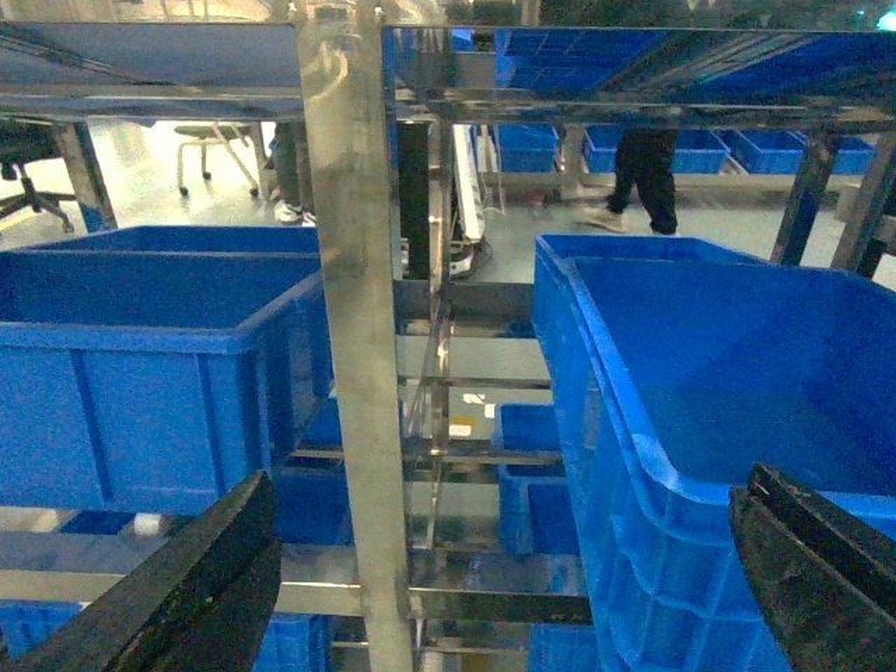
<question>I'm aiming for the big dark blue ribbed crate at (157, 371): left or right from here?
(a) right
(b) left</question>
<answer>b</answer>
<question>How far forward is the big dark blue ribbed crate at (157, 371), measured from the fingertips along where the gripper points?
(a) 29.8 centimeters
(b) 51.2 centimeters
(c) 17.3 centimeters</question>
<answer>a</answer>
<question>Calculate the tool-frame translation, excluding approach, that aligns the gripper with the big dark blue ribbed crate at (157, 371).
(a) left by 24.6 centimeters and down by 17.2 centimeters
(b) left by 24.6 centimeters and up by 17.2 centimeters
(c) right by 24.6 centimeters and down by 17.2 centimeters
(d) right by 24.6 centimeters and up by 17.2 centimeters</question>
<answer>a</answer>
